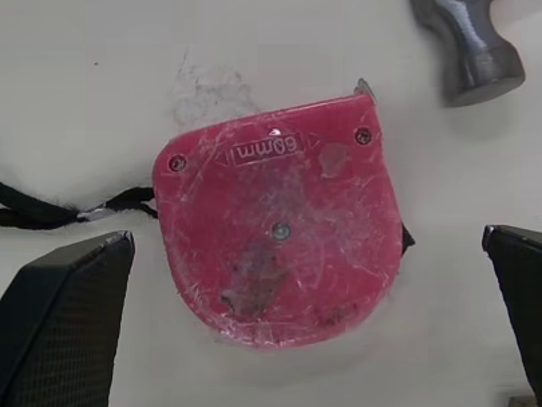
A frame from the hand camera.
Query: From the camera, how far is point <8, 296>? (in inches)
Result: That's 2.7 in.
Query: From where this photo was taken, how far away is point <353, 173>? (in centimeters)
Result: Its depth is about 12.7 cm.
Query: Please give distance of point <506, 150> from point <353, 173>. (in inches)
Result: About 1.9 in.
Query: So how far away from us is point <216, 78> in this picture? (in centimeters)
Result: Depth: 14.7 cm.
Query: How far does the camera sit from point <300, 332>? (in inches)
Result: The camera is 4.8 in from point <300, 332>.
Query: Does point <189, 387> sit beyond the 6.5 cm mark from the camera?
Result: yep
